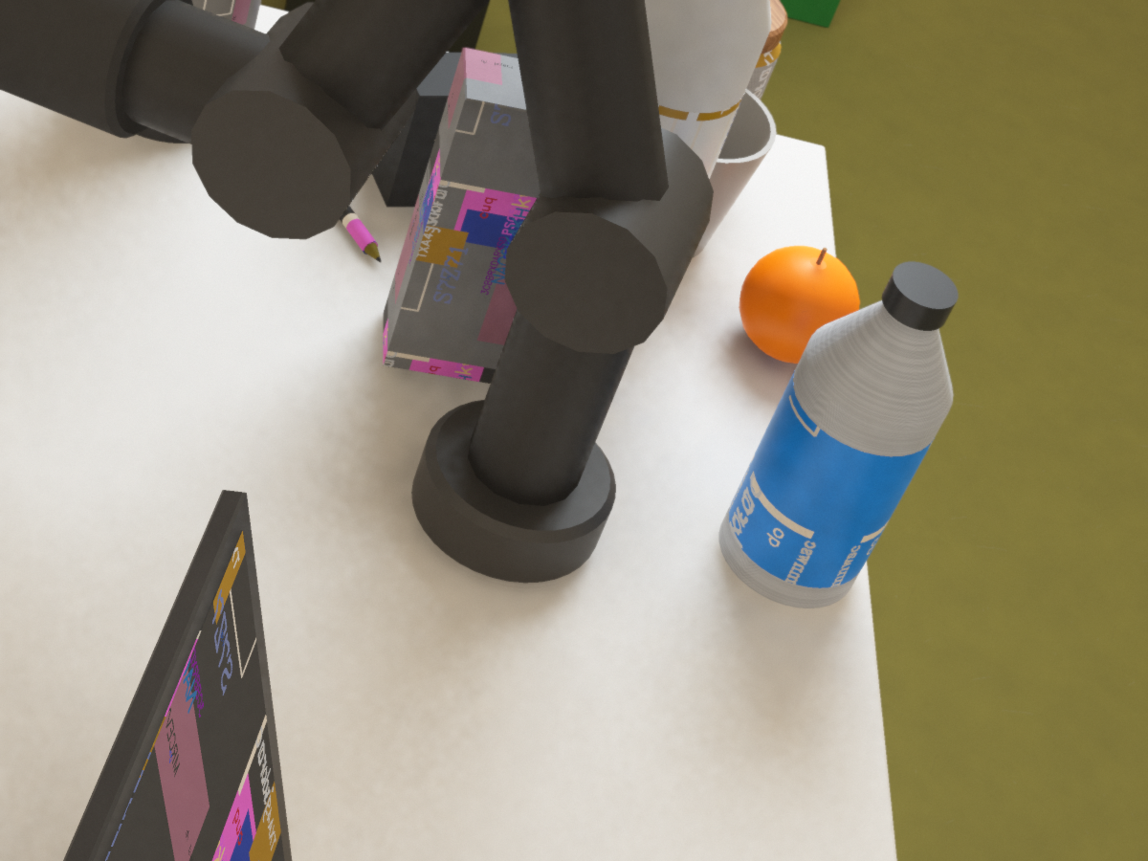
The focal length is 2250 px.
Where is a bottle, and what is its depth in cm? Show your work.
Position in the image: (843, 444)
Opposite edges: (781, 398), (917, 466)
Apparent size = sqrt((917 - 781)**2 + (466 - 398)**2) = 152 px
Real size ~ 6.8 cm
Depth = focal length * real size / apparent size = 2250 * 6.8 / 152 = 100.7 cm
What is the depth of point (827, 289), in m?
1.15
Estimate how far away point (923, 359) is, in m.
0.97
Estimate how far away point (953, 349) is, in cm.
272.2
